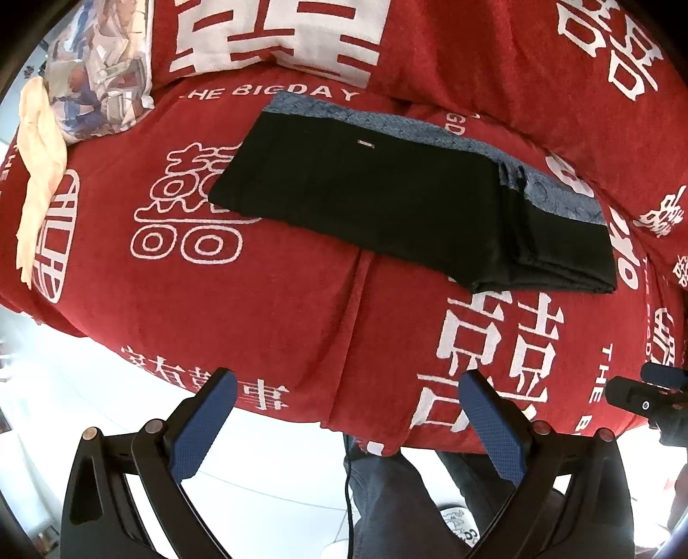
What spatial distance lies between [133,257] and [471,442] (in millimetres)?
520

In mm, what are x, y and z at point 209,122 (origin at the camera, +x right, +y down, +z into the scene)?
(-202, -251, 293)

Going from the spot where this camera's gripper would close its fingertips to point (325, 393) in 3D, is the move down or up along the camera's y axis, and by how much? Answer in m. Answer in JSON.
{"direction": "down", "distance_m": 0.082}

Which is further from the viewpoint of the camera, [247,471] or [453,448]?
[247,471]

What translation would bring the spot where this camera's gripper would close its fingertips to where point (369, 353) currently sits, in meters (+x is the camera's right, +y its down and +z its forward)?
(0.026, 0.032, 0.161)

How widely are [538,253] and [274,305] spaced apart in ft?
1.012

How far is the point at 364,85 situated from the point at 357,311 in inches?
13.76

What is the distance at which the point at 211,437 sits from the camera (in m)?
0.080

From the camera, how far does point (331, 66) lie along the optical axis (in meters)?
0.288

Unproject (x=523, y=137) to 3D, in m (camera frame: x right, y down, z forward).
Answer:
(0.324, -0.285, 0.344)

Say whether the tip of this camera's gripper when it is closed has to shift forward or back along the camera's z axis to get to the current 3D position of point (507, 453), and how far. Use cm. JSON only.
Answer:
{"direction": "back", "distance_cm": 6.7}

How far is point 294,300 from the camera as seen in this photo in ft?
0.936

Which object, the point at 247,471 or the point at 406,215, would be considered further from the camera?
the point at 247,471

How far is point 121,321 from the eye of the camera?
0.272 m

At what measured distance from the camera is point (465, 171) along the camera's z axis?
293 millimetres

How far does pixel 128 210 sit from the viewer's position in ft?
0.880

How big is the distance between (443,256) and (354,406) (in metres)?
0.201

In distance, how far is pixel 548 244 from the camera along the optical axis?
0.822 ft

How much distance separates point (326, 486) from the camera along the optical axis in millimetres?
733

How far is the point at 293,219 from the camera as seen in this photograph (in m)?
0.267

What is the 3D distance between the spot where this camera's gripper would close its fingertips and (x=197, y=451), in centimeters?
8.2

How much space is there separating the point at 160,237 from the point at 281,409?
10.49 inches

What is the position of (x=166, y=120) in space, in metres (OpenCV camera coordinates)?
(-0.291, -0.279, 0.286)

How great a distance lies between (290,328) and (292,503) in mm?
841
